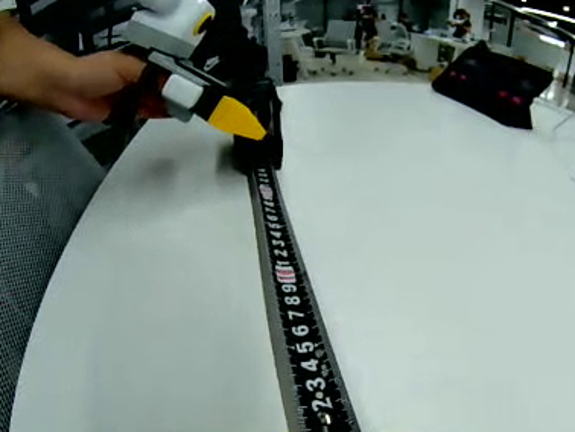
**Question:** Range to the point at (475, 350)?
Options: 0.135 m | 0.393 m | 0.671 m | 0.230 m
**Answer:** 0.135 m

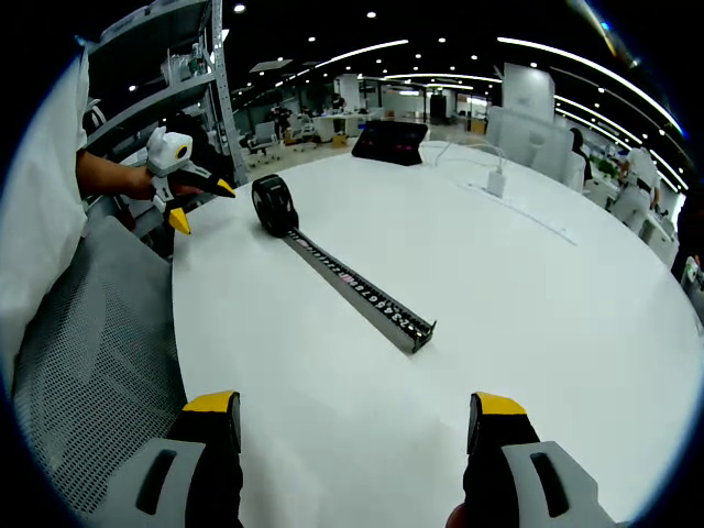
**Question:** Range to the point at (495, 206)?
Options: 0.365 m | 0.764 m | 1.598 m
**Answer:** 0.365 m

